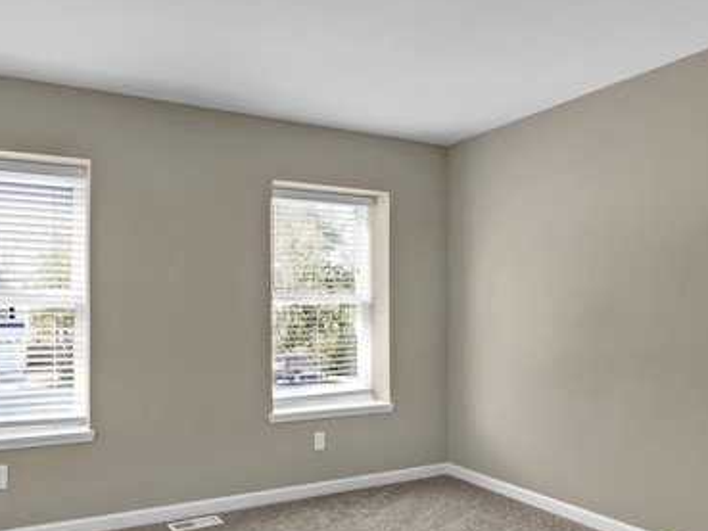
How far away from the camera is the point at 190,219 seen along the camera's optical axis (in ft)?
12.9

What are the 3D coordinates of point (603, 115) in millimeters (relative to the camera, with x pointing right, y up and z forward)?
(1397, 830, 3785)

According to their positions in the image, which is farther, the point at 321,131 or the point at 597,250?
the point at 321,131

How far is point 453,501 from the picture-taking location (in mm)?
4131

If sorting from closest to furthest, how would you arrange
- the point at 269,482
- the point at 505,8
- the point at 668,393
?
the point at 505,8 < the point at 668,393 < the point at 269,482

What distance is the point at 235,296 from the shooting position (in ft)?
13.3

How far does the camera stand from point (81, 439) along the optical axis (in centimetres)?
349

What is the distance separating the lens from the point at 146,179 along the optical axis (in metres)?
3.81

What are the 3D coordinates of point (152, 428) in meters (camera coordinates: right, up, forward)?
(-1.18, -0.96, 3.72)

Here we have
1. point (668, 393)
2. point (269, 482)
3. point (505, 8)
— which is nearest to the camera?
point (505, 8)

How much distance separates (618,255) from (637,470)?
3.83 ft

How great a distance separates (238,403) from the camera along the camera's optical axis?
158 inches

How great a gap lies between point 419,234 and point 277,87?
164 cm

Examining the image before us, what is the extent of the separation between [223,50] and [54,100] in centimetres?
108

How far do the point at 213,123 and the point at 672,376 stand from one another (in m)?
2.95

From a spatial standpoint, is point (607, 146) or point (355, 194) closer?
point (607, 146)

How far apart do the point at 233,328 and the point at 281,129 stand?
133 centimetres

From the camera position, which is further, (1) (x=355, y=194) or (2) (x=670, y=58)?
(1) (x=355, y=194)

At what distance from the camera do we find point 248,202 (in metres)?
4.14

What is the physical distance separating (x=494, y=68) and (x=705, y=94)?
1.01m

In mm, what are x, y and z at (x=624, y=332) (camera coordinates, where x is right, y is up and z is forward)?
(1478, -374, 3591)

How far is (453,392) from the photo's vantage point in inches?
190

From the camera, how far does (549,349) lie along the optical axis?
405cm
